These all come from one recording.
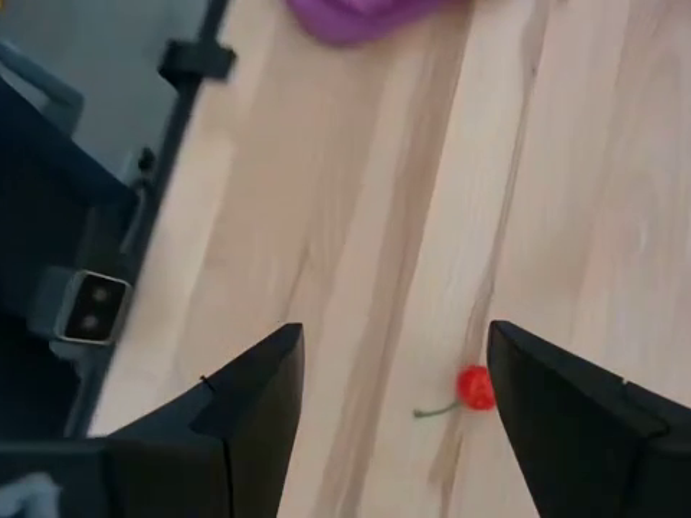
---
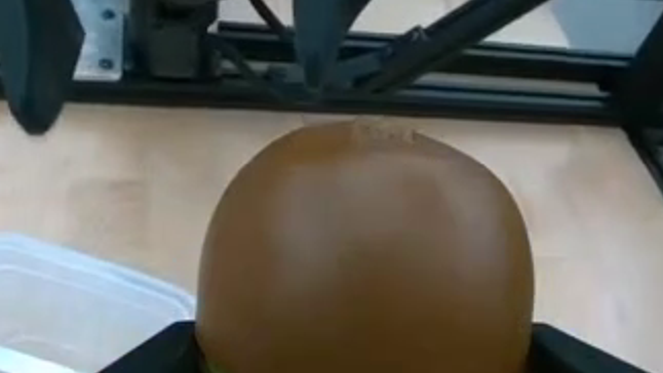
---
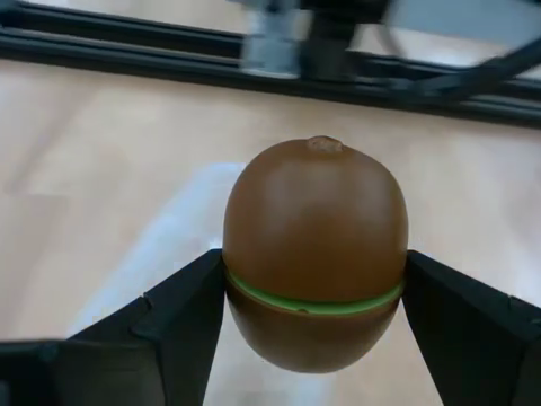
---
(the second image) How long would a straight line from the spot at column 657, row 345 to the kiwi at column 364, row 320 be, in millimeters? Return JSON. {"answer_mm": 386}
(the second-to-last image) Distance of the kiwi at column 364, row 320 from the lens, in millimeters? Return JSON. {"answer_mm": 80}
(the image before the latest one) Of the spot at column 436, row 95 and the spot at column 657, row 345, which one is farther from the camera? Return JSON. {"answer": "spot at column 436, row 95"}
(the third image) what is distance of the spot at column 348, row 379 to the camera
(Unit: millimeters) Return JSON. {"answer_mm": 228}
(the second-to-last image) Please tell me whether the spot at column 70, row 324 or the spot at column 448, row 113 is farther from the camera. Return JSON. {"answer": "spot at column 448, row 113"}
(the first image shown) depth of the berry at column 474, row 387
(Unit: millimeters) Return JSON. {"answer_mm": 243}
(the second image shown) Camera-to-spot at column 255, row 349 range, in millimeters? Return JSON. {"answer_mm": 84}
